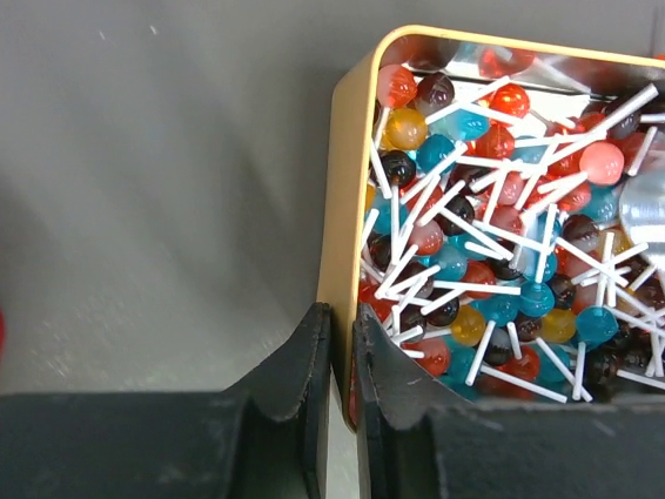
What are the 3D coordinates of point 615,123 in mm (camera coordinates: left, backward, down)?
(-106, -170, -47)

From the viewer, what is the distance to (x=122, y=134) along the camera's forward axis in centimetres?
14.4

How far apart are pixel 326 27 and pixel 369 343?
0.11 m

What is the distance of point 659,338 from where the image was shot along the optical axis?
0.598ft

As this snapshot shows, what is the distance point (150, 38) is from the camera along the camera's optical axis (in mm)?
141

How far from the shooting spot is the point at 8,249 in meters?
0.14

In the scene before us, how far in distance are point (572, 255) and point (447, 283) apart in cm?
5.5

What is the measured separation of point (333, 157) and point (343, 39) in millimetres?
43

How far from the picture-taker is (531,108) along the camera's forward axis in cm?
17.4

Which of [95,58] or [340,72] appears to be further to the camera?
[340,72]

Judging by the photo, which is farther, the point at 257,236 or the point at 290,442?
the point at 257,236

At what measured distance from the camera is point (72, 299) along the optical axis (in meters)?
0.15

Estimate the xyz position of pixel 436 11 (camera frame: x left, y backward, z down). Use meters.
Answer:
(-0.039, -0.170, -0.089)

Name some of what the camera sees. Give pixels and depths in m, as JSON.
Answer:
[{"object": "gold tin", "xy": [351, 186], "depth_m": 0.129}, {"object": "candies", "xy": [487, 267], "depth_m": 0.169}]

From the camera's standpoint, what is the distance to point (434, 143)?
0.514 feet

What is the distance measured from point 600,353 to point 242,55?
17.7cm

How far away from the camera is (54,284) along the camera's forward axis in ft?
0.48

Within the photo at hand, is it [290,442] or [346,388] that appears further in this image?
[346,388]
